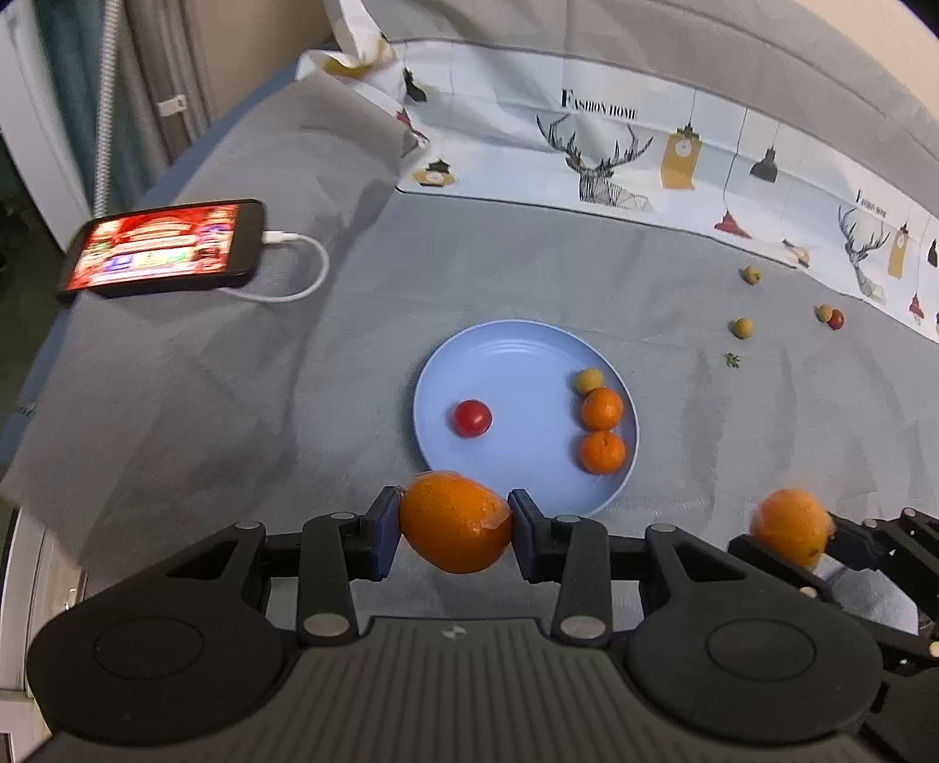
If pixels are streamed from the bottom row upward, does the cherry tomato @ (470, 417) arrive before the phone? Yes
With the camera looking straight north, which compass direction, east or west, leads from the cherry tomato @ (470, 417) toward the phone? West
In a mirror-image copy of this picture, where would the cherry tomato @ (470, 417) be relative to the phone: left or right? Left
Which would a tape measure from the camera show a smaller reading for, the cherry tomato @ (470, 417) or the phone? The phone
